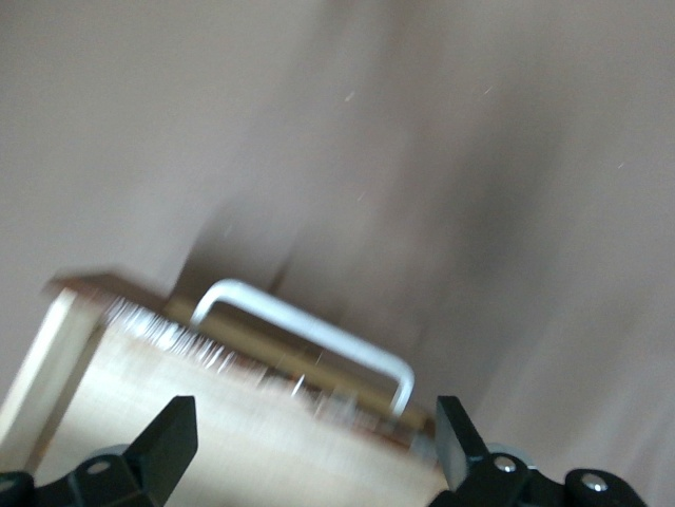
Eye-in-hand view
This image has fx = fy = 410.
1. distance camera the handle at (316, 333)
319 millimeters
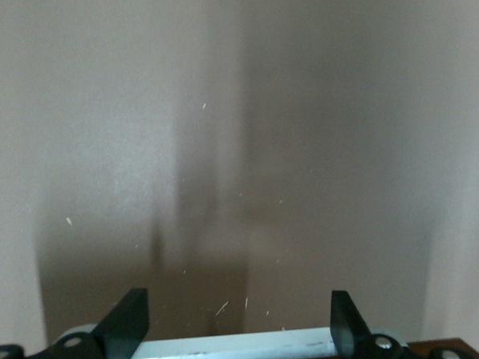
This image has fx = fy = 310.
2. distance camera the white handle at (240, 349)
139 millimeters
